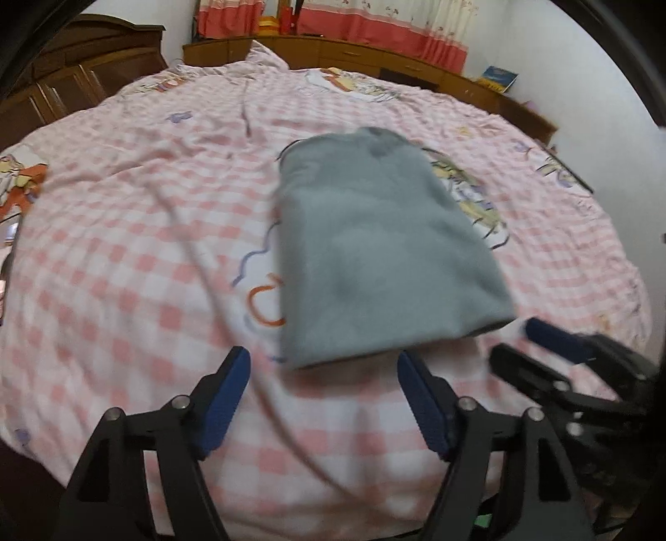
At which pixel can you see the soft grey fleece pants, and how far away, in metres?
[375, 250], 0.159 metres

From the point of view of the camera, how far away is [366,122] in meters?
0.410

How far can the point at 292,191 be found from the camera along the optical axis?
17.5cm

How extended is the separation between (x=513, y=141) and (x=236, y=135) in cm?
82.4

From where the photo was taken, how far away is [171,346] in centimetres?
13.6

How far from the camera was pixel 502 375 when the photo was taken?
10.9 centimetres

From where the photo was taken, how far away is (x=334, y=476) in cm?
11.2

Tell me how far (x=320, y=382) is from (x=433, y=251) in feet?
0.384

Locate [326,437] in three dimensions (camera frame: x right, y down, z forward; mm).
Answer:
(2, 87, 126)

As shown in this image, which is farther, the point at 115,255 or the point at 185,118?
the point at 185,118

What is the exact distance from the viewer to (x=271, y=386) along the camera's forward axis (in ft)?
0.443

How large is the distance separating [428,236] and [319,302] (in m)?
0.100

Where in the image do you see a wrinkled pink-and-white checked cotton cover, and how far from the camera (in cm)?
(125,258), 15.9 cm

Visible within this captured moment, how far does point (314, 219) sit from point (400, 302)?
75mm

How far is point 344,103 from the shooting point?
1.480 feet

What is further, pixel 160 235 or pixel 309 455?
pixel 160 235

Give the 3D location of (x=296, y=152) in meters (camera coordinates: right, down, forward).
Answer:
(-0.022, -0.113, 0.199)

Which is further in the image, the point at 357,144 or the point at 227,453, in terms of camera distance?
the point at 357,144

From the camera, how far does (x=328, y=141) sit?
0.203m
